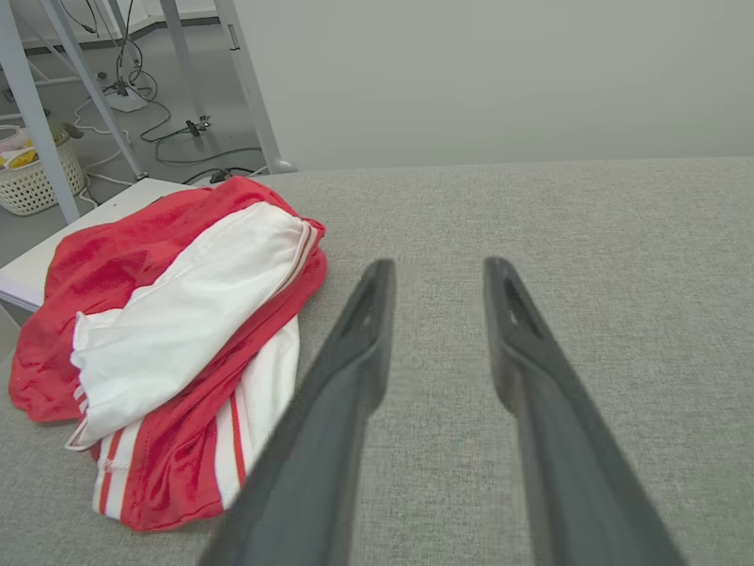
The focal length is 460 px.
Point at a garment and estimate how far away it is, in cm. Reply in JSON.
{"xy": [180, 444], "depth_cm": 21.9}
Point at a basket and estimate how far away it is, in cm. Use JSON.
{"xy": [18, 188], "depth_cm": 114.1}
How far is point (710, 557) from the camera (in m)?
0.182
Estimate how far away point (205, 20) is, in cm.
265.6
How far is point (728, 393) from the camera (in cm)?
23.2
